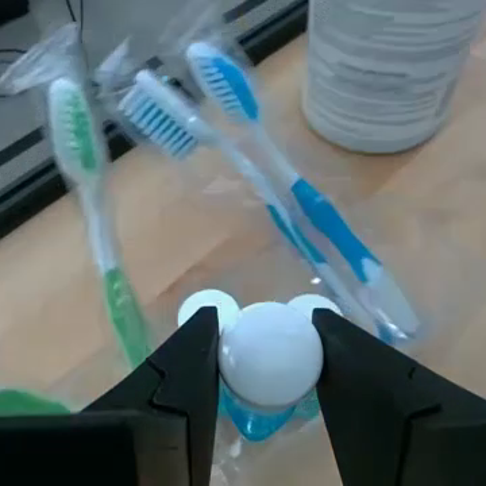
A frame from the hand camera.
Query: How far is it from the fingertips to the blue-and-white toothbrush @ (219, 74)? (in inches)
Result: Approx. 3.1 in
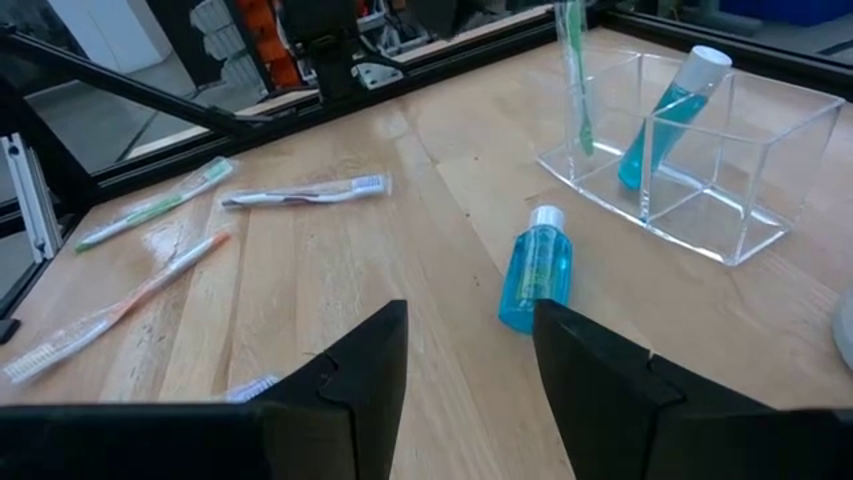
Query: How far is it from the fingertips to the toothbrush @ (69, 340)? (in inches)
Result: Approx. 14.4 in
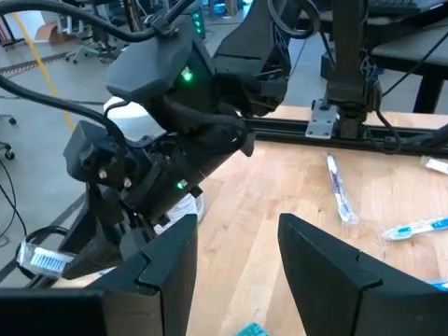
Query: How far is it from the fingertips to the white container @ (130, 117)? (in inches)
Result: Approx. 11.3 in
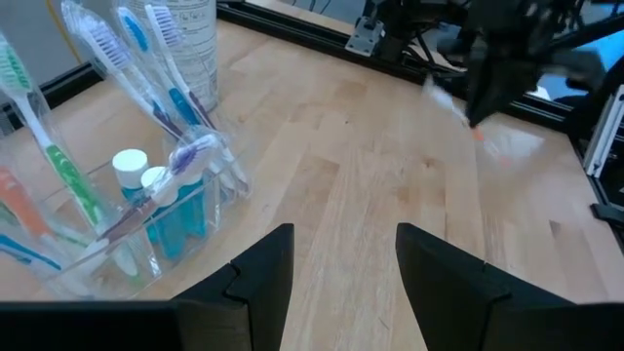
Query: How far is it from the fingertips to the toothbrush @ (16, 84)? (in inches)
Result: Approx. 8.6 in
